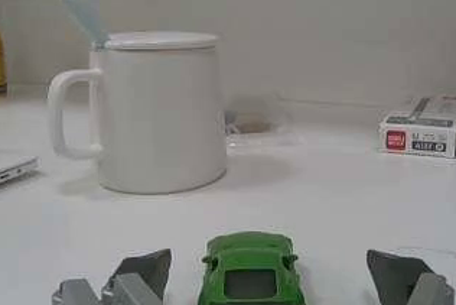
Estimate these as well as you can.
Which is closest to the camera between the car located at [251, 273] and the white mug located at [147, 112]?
The car.
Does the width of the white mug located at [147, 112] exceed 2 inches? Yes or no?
Yes.
